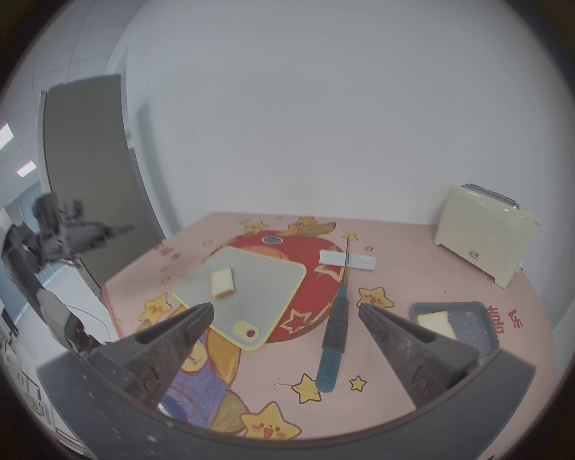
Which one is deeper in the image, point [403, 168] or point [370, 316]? point [403, 168]
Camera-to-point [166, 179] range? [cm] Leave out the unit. 65
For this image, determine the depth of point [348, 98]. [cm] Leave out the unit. 38
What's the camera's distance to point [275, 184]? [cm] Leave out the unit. 53
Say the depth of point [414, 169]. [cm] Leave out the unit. 39
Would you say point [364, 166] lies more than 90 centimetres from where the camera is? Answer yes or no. No
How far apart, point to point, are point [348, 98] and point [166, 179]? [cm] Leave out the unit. 86
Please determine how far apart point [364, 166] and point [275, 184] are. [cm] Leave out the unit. 30
